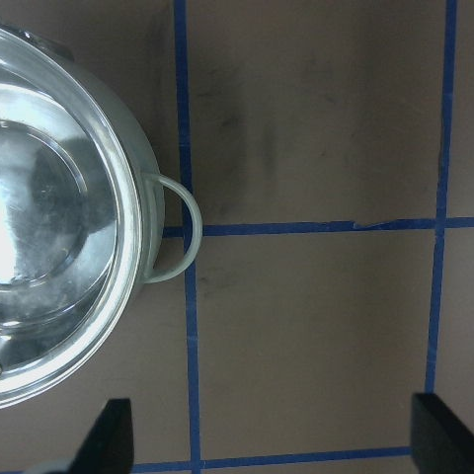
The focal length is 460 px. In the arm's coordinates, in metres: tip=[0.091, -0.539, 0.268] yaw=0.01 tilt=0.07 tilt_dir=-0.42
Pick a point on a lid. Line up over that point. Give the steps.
Lid: at (12, 135)
Where the gripper would land: (229, 265)
Error right in the picture ≈ -0.167 m
Error up in the picture ≈ 0.115 m
Picture right, in the arm's axes = (cos(yaw), sin(yaw)) = (cos(0.01), sin(0.01)) = (1.000, 0.010)
Picture up, in the arm's axes = (-sin(yaw), cos(yaw)) = (-0.010, 1.000)
Move = error right · picture right + error up · picture up = -0.167 · (1.000, 0.010) + 0.115 · (-0.010, 1.000) = (-0.168, 0.113) m
New position = tip + move = (0.091, -0.539) + (-0.168, 0.113) = (-0.077, -0.426) m
Length of the move = √((-0.168)² + 0.113²) = 0.202 m
Lined up before the move (within 0.02 m)? 0.202 ≥ 0.02, so no
